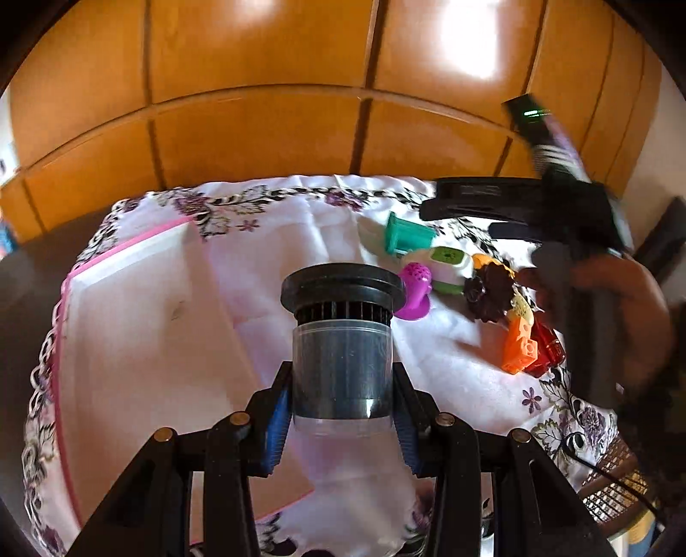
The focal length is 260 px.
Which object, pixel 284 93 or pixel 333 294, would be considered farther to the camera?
pixel 284 93

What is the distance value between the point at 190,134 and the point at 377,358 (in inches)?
18.64

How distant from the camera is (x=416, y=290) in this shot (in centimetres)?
23.9

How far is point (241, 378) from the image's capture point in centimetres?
18.3

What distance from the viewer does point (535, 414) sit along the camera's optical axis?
0.19 m

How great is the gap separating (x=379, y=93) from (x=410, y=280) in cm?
37.5

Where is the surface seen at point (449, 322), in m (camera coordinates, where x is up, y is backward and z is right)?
(-0.024, -0.255, 0.112)

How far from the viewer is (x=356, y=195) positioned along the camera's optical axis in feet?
1.27

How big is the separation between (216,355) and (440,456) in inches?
7.21

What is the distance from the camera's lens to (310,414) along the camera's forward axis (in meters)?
0.09

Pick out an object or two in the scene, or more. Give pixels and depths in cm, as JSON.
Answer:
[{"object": "pink-edged white tray", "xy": [128, 343], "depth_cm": 18.2}, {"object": "black ribbed lid", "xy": [343, 291], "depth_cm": 10.1}, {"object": "white embroidered tablecloth", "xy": [450, 369], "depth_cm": 21.9}]

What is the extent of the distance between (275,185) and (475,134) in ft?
1.50

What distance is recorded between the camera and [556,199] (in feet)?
0.33

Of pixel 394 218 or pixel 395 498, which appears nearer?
pixel 395 498

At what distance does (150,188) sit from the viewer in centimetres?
37.7

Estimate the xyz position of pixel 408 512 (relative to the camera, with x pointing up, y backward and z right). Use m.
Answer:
(-0.144, -0.131, 0.046)

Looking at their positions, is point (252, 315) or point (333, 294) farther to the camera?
point (252, 315)

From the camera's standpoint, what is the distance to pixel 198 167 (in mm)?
387
